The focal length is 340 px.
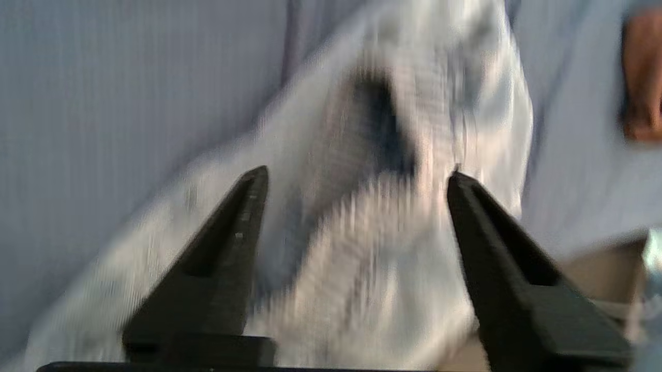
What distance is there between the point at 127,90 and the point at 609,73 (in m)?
0.550

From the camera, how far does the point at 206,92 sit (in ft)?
0.613

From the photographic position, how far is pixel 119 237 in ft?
0.577

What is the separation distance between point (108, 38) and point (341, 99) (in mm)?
125

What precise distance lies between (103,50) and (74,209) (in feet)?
0.256

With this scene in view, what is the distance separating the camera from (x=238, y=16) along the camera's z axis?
189 mm

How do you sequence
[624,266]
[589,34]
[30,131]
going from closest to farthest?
[30,131] → [589,34] → [624,266]

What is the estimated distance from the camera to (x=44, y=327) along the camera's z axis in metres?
0.171

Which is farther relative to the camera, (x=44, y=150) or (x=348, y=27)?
(x=348, y=27)

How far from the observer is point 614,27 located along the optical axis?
0.422 meters

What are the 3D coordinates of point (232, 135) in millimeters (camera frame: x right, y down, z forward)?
(-59, -32, 200)

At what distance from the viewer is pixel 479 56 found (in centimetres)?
26.9

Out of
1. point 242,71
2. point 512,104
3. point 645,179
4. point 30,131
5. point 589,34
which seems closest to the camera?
point 30,131

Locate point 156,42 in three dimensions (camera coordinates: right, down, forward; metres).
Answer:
(-0.088, -0.074, 0.169)

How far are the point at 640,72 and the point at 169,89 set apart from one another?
585 millimetres

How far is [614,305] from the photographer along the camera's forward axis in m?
1.144

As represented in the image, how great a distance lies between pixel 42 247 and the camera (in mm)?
161

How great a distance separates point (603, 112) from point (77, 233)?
1.930ft

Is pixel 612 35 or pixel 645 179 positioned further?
pixel 645 179

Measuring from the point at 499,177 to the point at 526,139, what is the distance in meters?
0.050

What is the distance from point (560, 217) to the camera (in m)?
0.468

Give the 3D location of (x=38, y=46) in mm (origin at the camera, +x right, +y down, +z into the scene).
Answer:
(-127, -62, 145)

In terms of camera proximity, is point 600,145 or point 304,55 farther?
point 600,145
